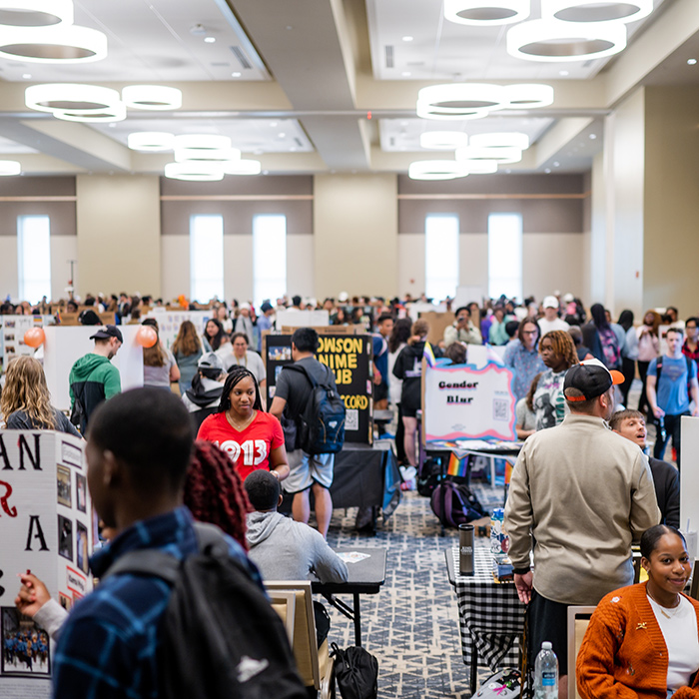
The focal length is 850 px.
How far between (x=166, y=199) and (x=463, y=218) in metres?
9.42

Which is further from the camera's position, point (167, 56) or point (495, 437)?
point (167, 56)

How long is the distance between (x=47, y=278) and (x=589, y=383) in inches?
1048

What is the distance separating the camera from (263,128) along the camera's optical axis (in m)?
20.2

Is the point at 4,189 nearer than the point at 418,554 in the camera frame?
No

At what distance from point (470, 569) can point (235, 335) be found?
189 inches

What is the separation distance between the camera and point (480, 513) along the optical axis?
689 cm

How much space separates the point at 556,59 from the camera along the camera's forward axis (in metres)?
10.5

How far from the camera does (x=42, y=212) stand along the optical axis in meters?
27.0

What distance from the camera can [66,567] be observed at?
217cm

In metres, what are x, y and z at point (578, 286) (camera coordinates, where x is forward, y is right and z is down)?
(26.33, 7.13, -1.97)

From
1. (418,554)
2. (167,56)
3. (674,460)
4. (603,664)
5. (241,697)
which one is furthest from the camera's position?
(167,56)

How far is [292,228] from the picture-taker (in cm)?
2672

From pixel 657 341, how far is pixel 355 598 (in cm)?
824

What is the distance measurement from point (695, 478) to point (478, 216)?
2360 cm

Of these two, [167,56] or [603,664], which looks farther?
[167,56]

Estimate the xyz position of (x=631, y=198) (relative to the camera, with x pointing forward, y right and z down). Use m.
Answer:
(15.05, 5.02, -2.69)

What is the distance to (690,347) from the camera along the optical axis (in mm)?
9117

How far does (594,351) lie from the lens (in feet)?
29.0

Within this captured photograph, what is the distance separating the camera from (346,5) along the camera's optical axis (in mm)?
11914

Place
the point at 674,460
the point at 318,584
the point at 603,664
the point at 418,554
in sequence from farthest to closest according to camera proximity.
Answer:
the point at 674,460, the point at 418,554, the point at 318,584, the point at 603,664

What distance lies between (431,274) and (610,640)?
24190 mm

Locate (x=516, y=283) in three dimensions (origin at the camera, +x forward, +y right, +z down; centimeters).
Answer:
(2659, 526, -209)
